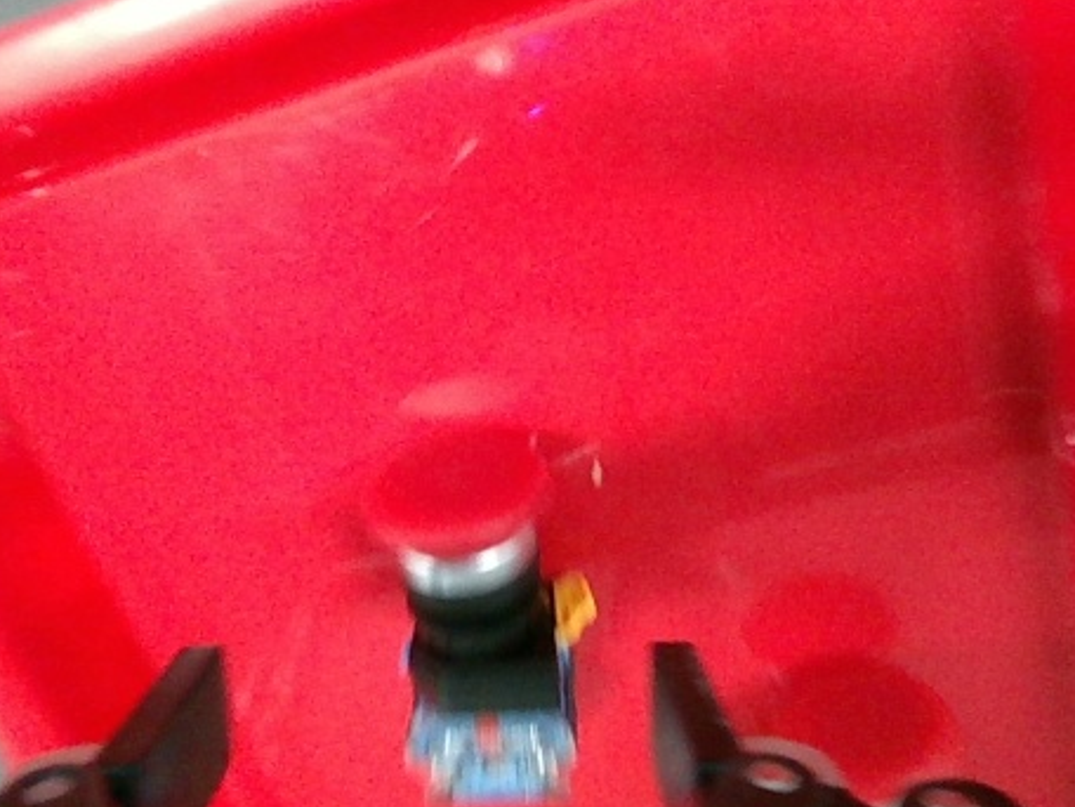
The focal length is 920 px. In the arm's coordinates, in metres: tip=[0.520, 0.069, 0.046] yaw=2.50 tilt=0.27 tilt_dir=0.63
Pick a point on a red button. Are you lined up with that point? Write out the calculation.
Red button: at (479, 602)
Where the gripper would land: (456, 634)
Error right in the picture ≈ 0.005 m
Error up in the picture ≈ 0.009 m
Picture right, in the arm's axes = (cos(yaw), sin(yaw)) = (cos(2.50), sin(2.50)) = (-0.801, 0.598)
Picture up, in the arm's axes = (-sin(yaw), cos(yaw)) = (-0.598, -0.801)
Move = error right · picture right + error up · picture up = 0.005 · (-0.801, 0.598) + 0.009 · (-0.598, -0.801) = (-0.009, -0.004) m
New position = tip + move = (0.520, 0.069) + (-0.009, -0.004) = (0.511, 0.065) m
Length of the move = √((-0.009)² + (-0.004)²) = 0.010 m
Lined up (within 0.02 m)? 0.010 < 0.02, so yes
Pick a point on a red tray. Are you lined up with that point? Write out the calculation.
Red tray: at (90, 81)
Where the gripper would land: (456, 634)
Error right in the picture ≈ -0.060 m
Error up in the picture ≈ 0.110 m
Picture right, in the arm's axes = (cos(yaw), sin(yaw)) = (cos(2.50), sin(2.50)) = (-0.801, 0.598)
Picture up, in the arm's axes = (-sin(yaw), cos(yaw)) = (-0.598, -0.801)
Move = error right · picture right + error up · picture up = -0.060 · (-0.801, 0.598) + 0.110 · (-0.598, -0.801) = (-0.018, -0.124) m
New position = tip + move = (0.520, 0.069) + (-0.018, -0.124) = (0.502, -0.055) m
Length of the move = √((-0.018)² + (-0.124)²) = 0.125 m
Lined up (within 0.02 m)? 0.125 ≥ 0.02, so no
